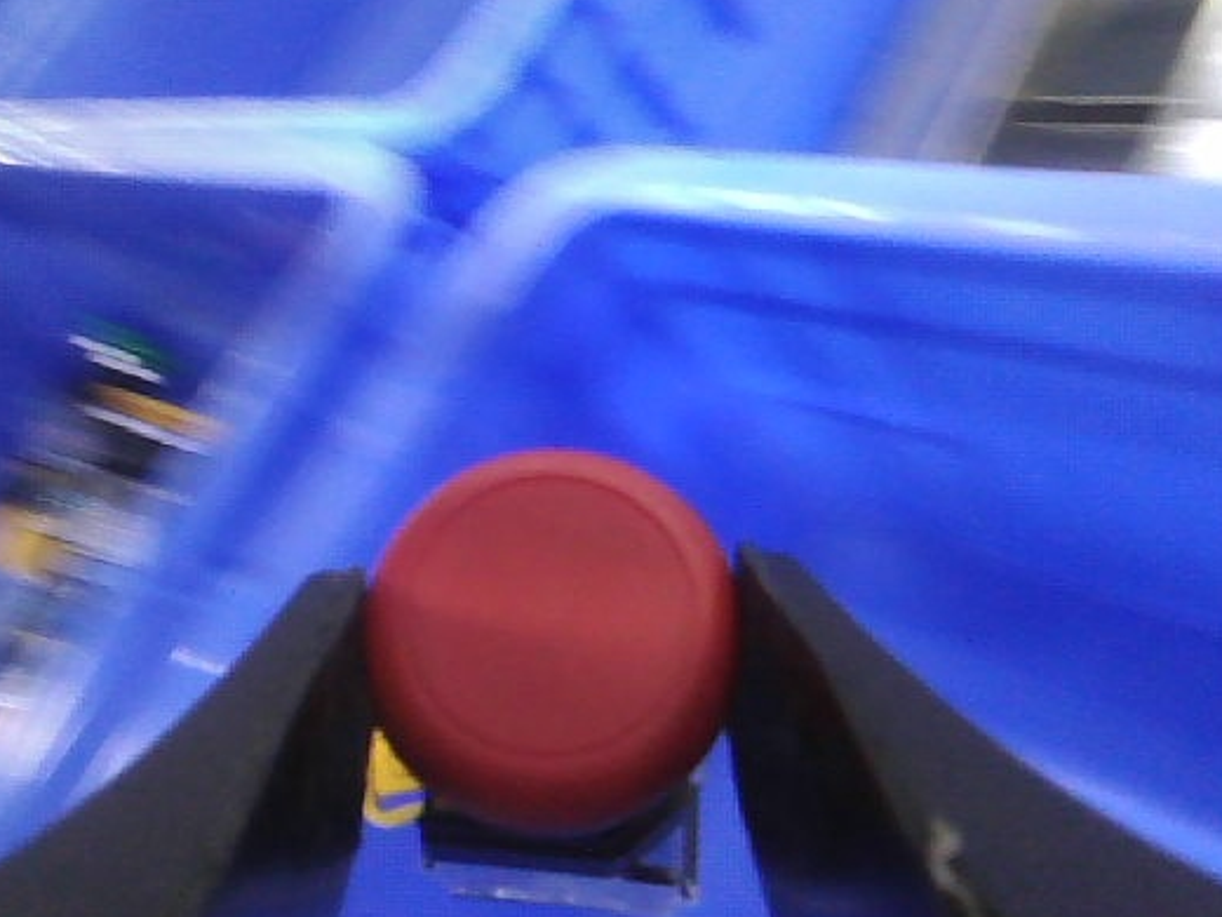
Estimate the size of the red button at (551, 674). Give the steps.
Actual span ≈ 3.4 cm
Edges: (551, 452), (551, 833)
Apparent span = 833 - 452 = 381 px
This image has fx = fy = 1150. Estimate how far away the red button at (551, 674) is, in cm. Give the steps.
Depth = focal length · actual span / apparent span = 1150 · 3.4 / 381 = 10.3 cm
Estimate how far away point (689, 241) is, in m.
0.23
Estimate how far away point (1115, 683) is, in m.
0.28
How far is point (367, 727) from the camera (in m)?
0.11
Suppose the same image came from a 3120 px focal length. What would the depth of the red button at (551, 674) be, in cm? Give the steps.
Depth = focal length · actual span / apparent span = 3120 · 3.4 / 381 = 27.8 cm
